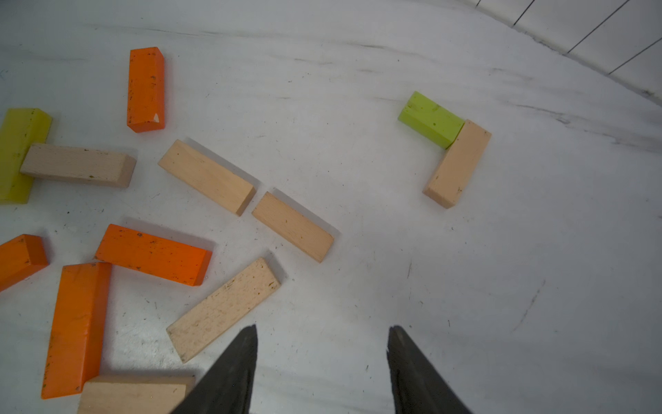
The distance between the lens and point (124, 370) is 18 centimeters.
The distance between the lens and point (122, 346) is 19 centimeters.
The distance between the lens and point (550, 128) is 26 centimeters.
The distance between the lens and point (249, 212) is 22 centimeters.
The distance between the lens and point (230, 373) is 7 centimeters.
The distance between the lens and point (527, 31) is 31 centimeters.
